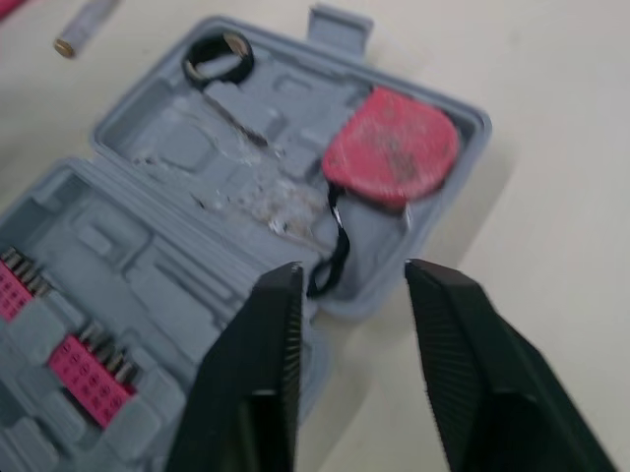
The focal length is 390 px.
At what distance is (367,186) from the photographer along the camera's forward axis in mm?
177

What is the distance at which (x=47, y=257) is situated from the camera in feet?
0.698

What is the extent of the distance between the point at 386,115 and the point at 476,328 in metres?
0.147

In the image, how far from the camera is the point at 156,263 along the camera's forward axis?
0.622 feet

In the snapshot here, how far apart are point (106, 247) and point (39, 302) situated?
4.0 centimetres

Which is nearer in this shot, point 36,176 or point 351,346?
point 351,346

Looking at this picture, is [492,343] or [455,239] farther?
[455,239]

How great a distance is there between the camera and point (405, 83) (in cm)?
20.0

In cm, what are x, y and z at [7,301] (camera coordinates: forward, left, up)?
(19.2, 15.8, -3.2)

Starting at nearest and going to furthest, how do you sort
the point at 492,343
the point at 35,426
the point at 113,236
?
the point at 492,343, the point at 35,426, the point at 113,236

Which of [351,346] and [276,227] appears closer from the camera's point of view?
[351,346]

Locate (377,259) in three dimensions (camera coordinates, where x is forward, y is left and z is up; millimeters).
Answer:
(174, -26, -9)

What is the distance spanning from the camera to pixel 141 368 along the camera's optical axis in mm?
171

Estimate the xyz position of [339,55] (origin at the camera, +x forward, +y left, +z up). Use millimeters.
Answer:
(212, -11, 102)

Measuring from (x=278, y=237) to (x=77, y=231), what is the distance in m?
0.122

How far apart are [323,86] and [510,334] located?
18.9 cm

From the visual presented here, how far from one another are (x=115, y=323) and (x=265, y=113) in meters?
0.133

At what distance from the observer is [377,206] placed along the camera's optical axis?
185mm

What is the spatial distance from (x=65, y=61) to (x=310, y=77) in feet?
0.699

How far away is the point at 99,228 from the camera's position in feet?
0.693

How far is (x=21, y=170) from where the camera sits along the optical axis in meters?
0.254

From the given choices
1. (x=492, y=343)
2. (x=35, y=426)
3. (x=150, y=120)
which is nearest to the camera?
(x=492, y=343)

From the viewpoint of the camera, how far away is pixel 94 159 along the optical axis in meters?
0.218
